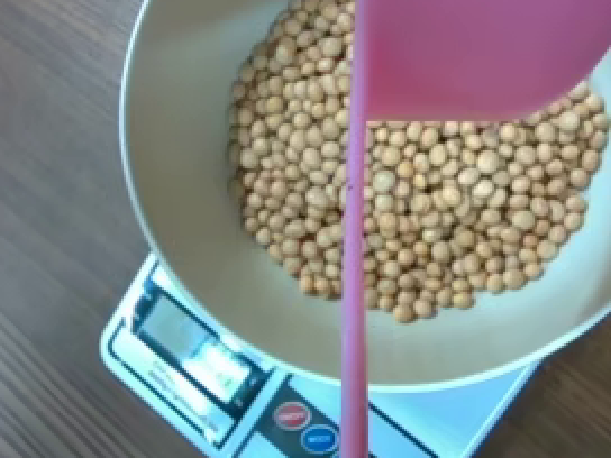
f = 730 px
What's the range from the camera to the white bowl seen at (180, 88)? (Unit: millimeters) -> 246 mm
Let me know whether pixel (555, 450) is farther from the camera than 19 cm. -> Yes
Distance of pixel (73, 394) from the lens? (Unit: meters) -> 0.335 m
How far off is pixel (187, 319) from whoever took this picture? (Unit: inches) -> 11.9 in
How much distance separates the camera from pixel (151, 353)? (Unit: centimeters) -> 30.7 cm
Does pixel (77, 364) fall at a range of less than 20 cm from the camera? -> No
